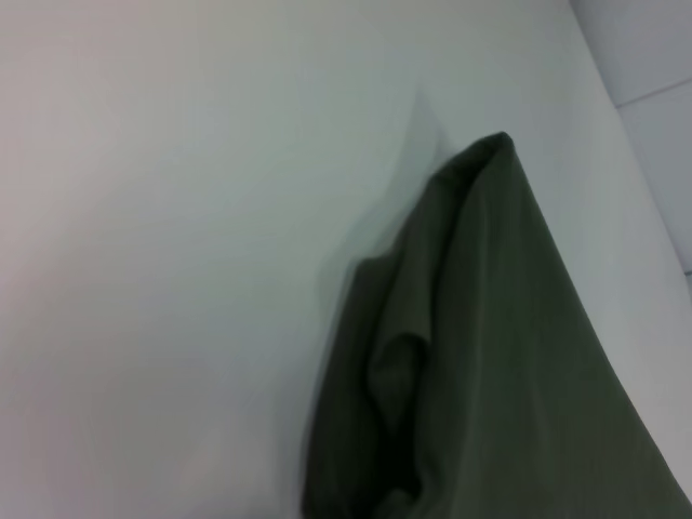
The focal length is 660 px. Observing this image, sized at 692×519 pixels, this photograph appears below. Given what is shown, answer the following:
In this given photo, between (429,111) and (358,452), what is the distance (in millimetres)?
209

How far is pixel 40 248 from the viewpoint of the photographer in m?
0.145

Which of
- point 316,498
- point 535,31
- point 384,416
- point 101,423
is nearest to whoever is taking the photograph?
point 101,423

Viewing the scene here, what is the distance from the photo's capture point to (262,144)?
0.736 feet

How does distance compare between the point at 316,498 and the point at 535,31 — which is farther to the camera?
the point at 535,31

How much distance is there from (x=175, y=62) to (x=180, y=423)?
0.106m

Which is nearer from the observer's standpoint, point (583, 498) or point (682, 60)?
point (583, 498)

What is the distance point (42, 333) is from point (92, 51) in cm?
7.7

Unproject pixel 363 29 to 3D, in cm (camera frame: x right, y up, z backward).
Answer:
(1.2, 11.3, -31.8)

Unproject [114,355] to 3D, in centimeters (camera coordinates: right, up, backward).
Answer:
(-5.2, -2.1, -15.3)

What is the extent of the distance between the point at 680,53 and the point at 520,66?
1.560ft

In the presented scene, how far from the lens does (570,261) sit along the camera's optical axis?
1.756 feet

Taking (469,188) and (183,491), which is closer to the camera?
(183,491)

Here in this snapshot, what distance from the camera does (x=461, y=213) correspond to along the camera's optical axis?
309mm

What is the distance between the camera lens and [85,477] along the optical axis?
0.459ft

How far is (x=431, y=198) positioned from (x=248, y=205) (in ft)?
0.402

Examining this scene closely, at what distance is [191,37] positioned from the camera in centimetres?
20.8

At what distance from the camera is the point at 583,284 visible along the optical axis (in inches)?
21.64

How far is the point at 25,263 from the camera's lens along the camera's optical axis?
0.141 metres

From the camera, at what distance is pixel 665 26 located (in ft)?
2.893

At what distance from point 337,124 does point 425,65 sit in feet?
0.421

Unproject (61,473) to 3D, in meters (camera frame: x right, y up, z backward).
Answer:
(-0.057, -0.043, -0.136)

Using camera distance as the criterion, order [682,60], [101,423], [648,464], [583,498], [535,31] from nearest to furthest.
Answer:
[101,423] < [583,498] < [648,464] < [535,31] < [682,60]
